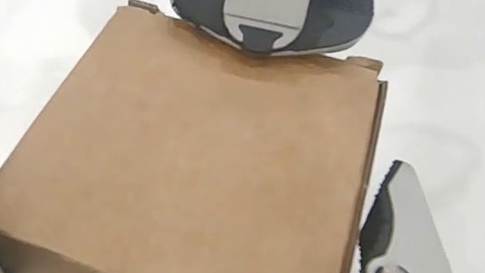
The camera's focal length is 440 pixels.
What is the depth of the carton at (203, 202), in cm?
10.8
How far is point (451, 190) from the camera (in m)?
0.196
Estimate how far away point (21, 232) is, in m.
0.099
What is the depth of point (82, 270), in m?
0.099
